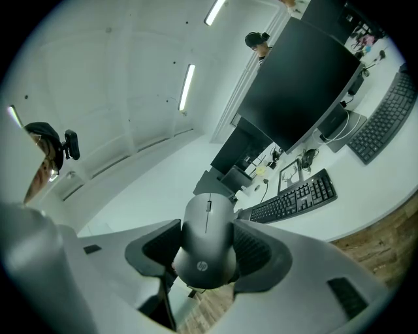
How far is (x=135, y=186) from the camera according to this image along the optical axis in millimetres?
1901

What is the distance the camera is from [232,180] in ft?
3.22

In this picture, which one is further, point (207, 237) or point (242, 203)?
point (242, 203)

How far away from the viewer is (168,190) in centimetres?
207.8

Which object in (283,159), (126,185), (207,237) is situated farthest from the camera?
(126,185)

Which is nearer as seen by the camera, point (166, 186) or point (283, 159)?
point (283, 159)

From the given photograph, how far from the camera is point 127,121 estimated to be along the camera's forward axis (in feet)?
5.66

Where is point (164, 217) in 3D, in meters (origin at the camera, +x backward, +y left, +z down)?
(-1.690, 0.855, 0.934)

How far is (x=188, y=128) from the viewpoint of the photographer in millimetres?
4176

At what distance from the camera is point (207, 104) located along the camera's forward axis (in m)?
3.27

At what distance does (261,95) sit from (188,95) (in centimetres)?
338.2

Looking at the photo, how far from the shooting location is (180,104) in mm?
2265

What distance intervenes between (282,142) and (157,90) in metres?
2.97

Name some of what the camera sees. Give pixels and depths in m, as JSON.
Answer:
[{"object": "dark grey mouse", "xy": [207, 240], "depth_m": 0.084}]

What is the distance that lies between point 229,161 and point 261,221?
748mm

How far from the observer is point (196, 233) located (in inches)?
3.53

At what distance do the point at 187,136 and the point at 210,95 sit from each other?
173.4cm

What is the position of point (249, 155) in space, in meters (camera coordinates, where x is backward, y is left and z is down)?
(-1.016, -0.437, -0.146)
